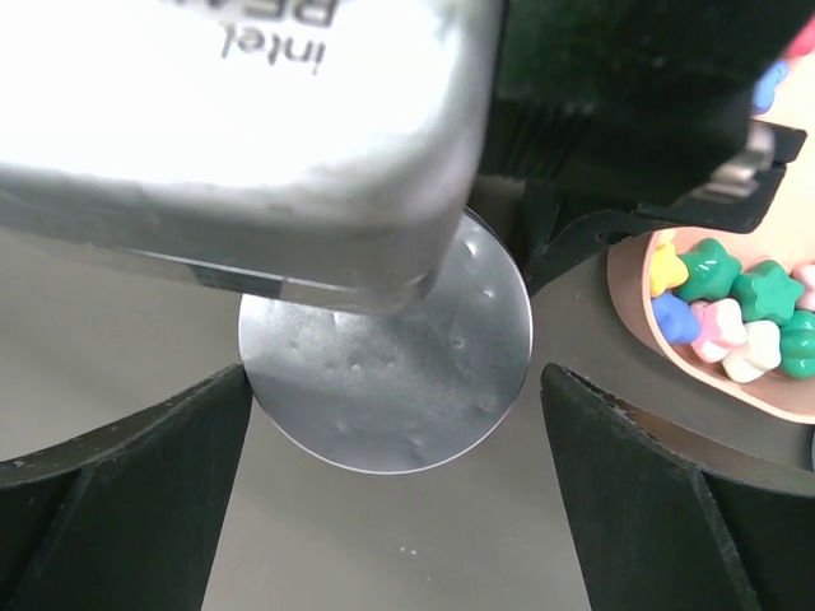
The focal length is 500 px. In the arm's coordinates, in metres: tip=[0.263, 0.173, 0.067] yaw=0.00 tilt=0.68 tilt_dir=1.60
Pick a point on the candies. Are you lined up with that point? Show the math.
Candies: at (739, 306)
Where the gripper would land if it went straight down: (395, 377)
Gap right in the picture ≈ 0.123 m
Gap up in the picture ≈ 0.017 m
Picture right, in the arm's axes = (cos(yaw), sin(yaw)) = (cos(0.00), sin(0.00)) = (1.000, 0.000)
Picture up, in the arm's axes = (-sin(yaw), cos(yaw)) = (0.000, 1.000)
Move = gap right × picture right + gap up × picture up = 0.123 × (1.000, 0.000) + 0.017 × (0.000, 1.000) = (0.123, 0.017) m
New position = tip + move = (0.263, 0.173) + (0.123, 0.017) = (0.386, 0.190) m
Length of the move = √(0.123² + 0.017²) = 0.124 m
Lined up (within 0.02 m)? 0.124 ≥ 0.02, so no
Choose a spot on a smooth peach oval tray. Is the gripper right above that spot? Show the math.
Smooth peach oval tray: at (630, 299)
Where the gripper would land if it went straight down: (395, 377)
Gap right in the picture ≈ 0.078 m
Gap up in the picture ≈ 0.021 m
Picture right, in the arm's axes = (cos(yaw), sin(yaw)) = (cos(0.00), sin(0.00)) = (1.000, 0.000)
Picture up, in the arm's axes = (-sin(yaw), cos(yaw)) = (0.000, 1.000)
Move = gap right × picture right + gap up × picture up = 0.078 × (1.000, 0.000) + 0.021 × (0.000, 1.000) = (0.078, 0.021) m
New position = tip + move = (0.263, 0.173) + (0.078, 0.021) = (0.341, 0.194) m
Length of the move = √(0.078² + 0.021²) = 0.081 m
Lined up (within 0.02 m)? 0.081 ≥ 0.02, so no
